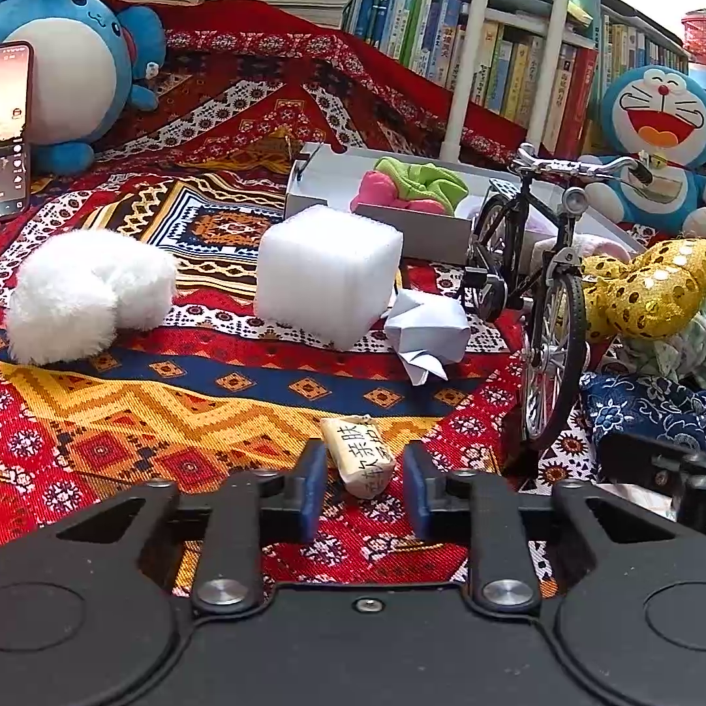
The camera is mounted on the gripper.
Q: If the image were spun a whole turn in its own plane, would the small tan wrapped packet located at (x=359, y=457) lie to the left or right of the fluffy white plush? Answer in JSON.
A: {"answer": "right"}
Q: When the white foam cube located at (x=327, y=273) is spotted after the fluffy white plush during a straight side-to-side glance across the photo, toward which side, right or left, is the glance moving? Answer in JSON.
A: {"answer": "right"}
